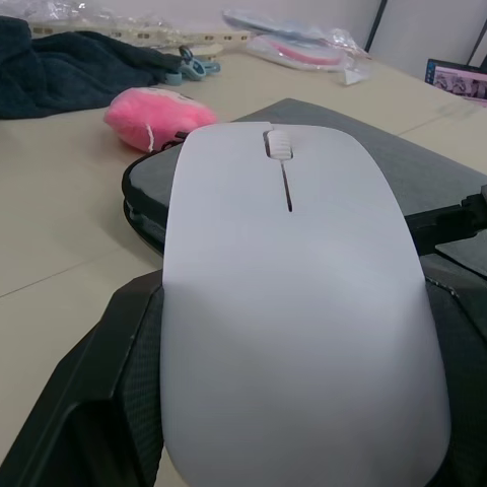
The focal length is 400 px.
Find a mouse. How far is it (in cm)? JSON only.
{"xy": [304, 374], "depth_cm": 7.0}
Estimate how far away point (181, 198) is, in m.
0.093
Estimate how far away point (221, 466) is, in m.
0.069
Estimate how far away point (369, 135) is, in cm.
40.4
